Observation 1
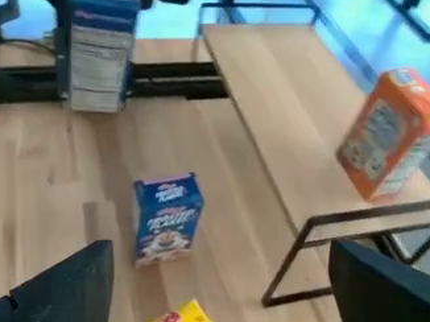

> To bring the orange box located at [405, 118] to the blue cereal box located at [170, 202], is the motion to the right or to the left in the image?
Left.
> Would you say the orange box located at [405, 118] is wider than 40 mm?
Yep.
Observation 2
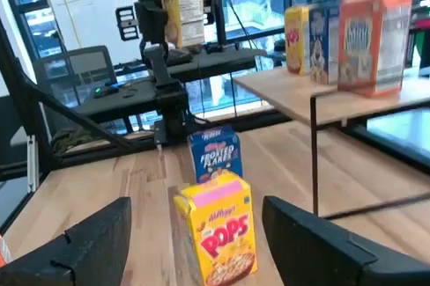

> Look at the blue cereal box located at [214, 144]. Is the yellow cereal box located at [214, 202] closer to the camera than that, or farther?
Closer.
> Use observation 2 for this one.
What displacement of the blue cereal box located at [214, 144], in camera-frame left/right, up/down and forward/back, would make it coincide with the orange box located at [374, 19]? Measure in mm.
Right: 181 mm; up: 147 mm; back: 91 mm.
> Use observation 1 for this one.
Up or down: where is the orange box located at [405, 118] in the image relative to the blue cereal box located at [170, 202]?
Up.
